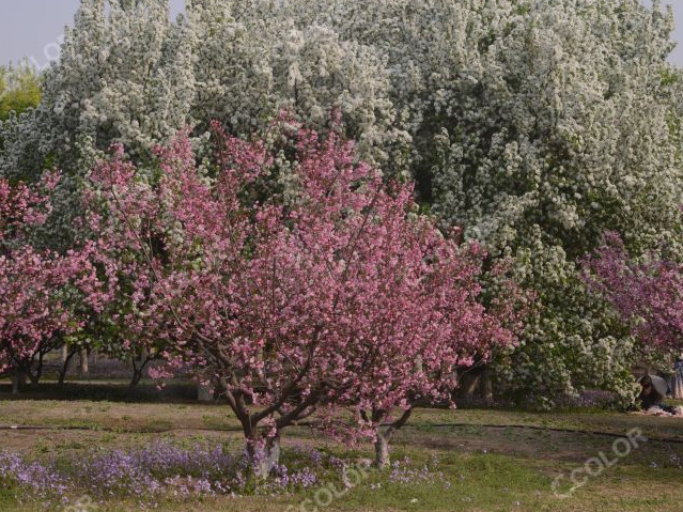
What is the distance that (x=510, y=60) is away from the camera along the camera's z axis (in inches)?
1294

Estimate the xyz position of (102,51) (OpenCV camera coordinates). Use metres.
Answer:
(-8.69, -7.41, 32.67)

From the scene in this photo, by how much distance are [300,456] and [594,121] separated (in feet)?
60.3

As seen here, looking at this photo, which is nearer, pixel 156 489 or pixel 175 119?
pixel 156 489

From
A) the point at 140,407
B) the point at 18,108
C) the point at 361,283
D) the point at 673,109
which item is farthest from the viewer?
the point at 18,108

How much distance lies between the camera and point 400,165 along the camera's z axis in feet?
107

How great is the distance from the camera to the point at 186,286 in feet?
50.0

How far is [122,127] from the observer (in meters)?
31.9

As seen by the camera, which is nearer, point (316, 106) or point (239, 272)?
point (239, 272)

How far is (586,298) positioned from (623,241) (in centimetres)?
257

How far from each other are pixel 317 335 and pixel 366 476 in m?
3.98

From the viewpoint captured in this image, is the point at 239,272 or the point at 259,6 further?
the point at 259,6

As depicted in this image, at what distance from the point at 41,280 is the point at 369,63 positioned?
1915cm

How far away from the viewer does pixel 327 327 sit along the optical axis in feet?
48.1

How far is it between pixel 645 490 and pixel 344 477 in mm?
5861

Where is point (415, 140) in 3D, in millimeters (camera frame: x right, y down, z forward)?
(2830, -4429, 34508)

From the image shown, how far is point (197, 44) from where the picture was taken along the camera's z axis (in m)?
33.9

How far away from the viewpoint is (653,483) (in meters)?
17.9

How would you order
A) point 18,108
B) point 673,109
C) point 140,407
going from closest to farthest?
1. point 140,407
2. point 673,109
3. point 18,108

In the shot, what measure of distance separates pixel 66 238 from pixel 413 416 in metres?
14.7

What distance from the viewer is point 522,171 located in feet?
102

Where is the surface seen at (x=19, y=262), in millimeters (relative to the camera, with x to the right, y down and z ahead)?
(-5613, 112, 15724)

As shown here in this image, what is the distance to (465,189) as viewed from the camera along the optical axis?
3307 centimetres
